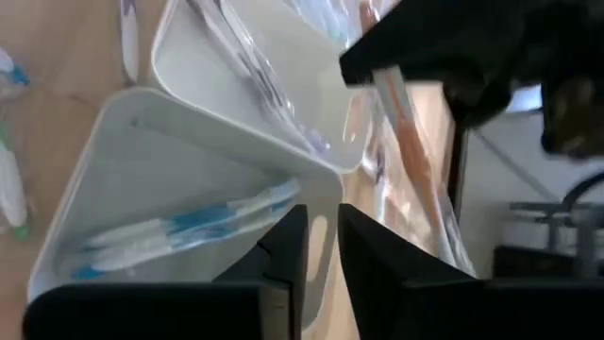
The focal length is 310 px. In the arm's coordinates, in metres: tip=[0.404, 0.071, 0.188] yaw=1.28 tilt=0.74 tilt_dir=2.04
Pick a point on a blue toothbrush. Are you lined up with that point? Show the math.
Blue toothbrush: at (188, 223)
Spot straight below the gripper: (191, 210)
Error right in the image ≈ -0.005 m
Error up in the image ≈ -0.011 m
Image right, in the arm's axes = (cos(yaw), sin(yaw)) = (cos(1.28), sin(1.28)) = (0.287, 0.958)
Image up, in the arm's axes = (-sin(yaw), cos(yaw)) = (-0.958, 0.287)
Move = error right × image right + error up × image up = -0.005 × (0.287, 0.958) + (-0.011) × (-0.958, 0.287) = (0.009, -0.008) m
Target = tip + move = (0.404, 0.071) + (0.009, -0.008) = (0.413, 0.063) m
Length of the move = √(0.009² + (-0.008)²) = 0.012 m
Lined up (within 0.02 m)? 0.012 < 0.02, so yes
